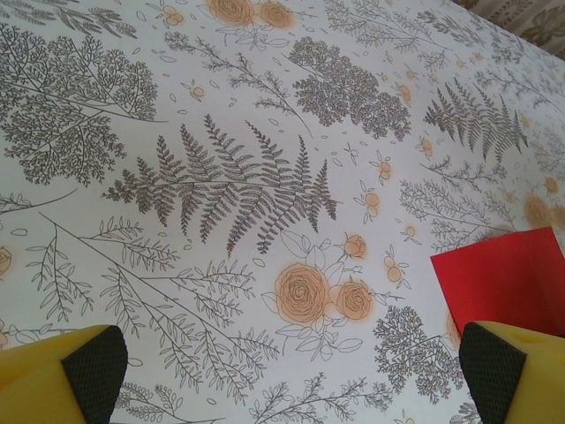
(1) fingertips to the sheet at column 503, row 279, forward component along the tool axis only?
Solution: About 17.2 centimetres.
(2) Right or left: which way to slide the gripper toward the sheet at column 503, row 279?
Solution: Right.
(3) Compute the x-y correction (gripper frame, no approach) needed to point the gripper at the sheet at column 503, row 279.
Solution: 18.7 centimetres right, 10.9 centimetres down.
